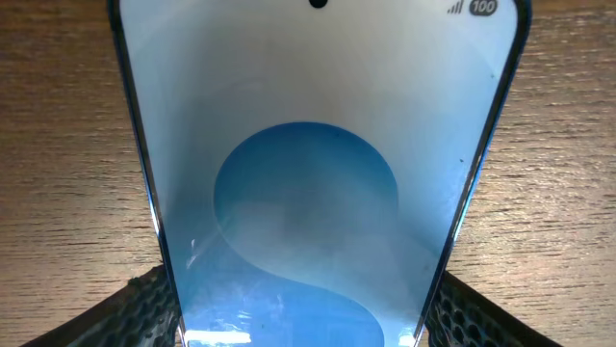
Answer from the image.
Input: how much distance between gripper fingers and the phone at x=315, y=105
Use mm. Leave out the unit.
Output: 58
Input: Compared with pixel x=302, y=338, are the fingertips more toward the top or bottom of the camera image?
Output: top
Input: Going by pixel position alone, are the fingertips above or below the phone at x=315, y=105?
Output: below
